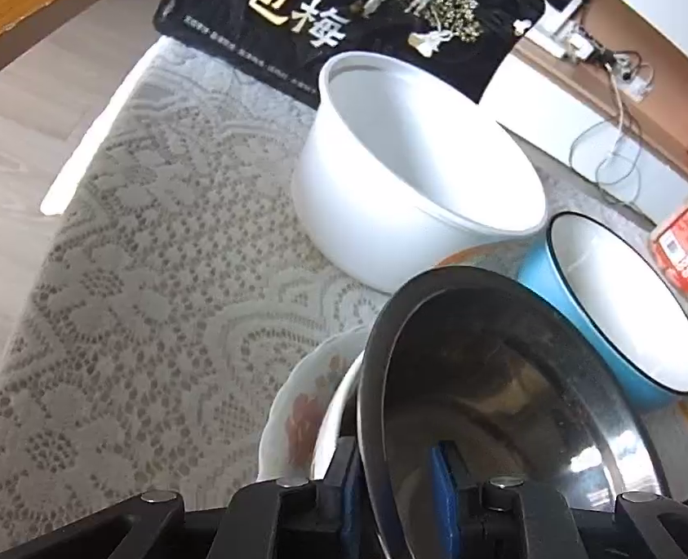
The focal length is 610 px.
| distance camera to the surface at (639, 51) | 75.9 inches. |
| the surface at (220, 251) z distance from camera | 11.7 inches. |
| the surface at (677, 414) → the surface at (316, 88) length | 14.8 inches. |
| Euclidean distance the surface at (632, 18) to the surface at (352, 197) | 80.1 inches. |
